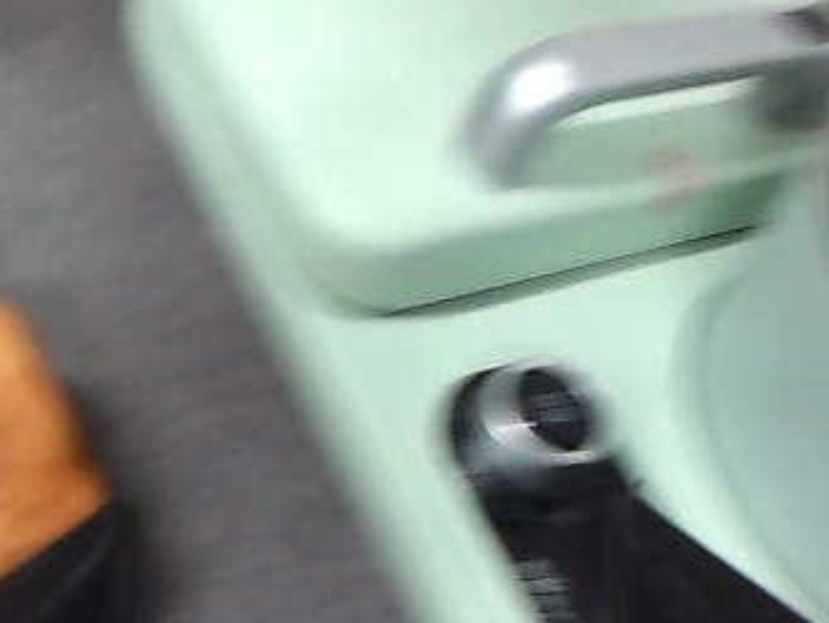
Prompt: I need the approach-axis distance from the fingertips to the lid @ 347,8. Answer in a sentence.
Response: Ignoring sideways offset, the lid @ 347,8 is ahead of the fingertips along the gripper's axis by 10.1 in.

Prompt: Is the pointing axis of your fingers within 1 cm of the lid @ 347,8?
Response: no

